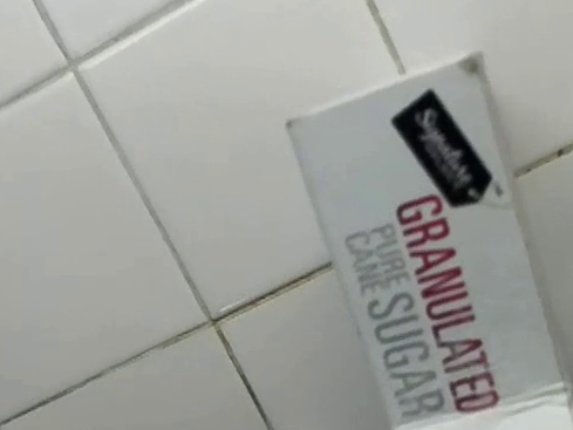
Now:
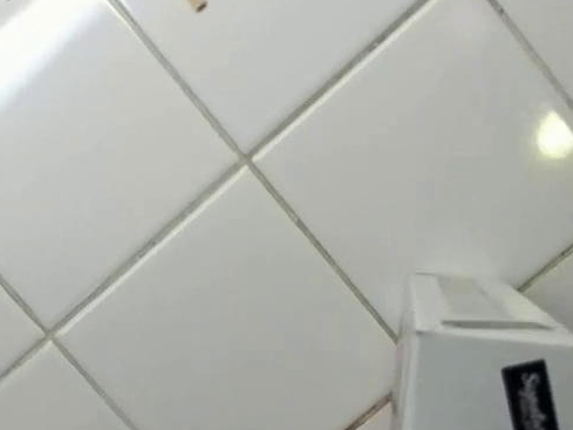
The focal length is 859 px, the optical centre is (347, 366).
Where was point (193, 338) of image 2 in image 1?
[226, 106]
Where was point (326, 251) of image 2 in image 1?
[392, 43]
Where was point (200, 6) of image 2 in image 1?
out of view
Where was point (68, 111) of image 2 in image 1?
out of view
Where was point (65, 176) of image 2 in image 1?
out of view
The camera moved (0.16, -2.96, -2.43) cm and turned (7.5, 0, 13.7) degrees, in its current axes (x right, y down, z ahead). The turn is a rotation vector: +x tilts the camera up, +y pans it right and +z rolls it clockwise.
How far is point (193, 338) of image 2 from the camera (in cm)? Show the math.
Match in image 1: (226, 106)
Lens distortion: small
With the camera's turn undone = (226, 106) rotated by (-7.5, 0, -13.7) degrees = (186, 258)
Disparity in y = 258 − 338 = -80 px
Pixels from centre = 258 − 366 = -108 px
Depth = (focal length × move down − pixels from centre × move ahead) ÷ disparity = (859 × (-2.96) − (-108) × (-2.43)) ÷ (-80) = (-2542.64 − 262.44) ÷ (-80) = -2805.08 ÷ (-80) = 35.1 cm
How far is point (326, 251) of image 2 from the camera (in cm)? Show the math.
Match in image 1: (392, 43)
Lens distortion: small
With the camera's turn undone = (392, 43) rotated by (-7.5, 0, -13.7) degrees = (329, 164)
Disparity in y = 164 − 251 = -87 px
Pixels from centre = 164 − 366 = -202 px
Depth = (focal length × move down − pixels from centre × move ahead) ÷ disparity = (859 × (-2.96) − (-202) × (-2.43)) ÷ (-87) = (-2542.64 − 490.86) ÷ (-87) = -3033.5 ÷ (-87) = 34.9 cm
